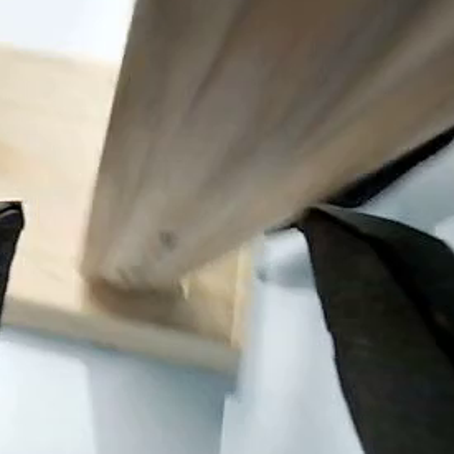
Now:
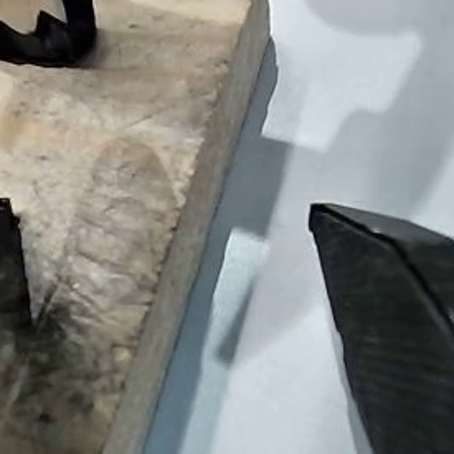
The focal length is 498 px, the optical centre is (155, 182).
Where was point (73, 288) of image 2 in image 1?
[200, 321]
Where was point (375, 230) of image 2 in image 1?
on the gripper
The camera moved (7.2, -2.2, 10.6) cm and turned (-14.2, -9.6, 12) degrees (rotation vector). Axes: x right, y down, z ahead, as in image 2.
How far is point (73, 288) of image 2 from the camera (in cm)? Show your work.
Same point in image 1: (200, 321)
Lens distortion: small
With the camera's turn undone = (200, 321) rotated by (14.2, 9.6, -12) degrees = (298, 176)
Parallax in x = 298 − 73 = 225 px
Pixels from centre = 298 − 155 = 143 px
Depth = (focal length × move right − pixels from centre × move ahead) / parallax = (498 × 7.2 − 143 × 10.6) / 225 = (3585.6 − 1515.8) / 225 = 2069.8 / 225 = 9.2 cm
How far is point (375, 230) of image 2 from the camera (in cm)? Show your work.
Same point in image 1: it moves with the camera, so can't triangulate
Estimated depth ≈ 7.6 cm
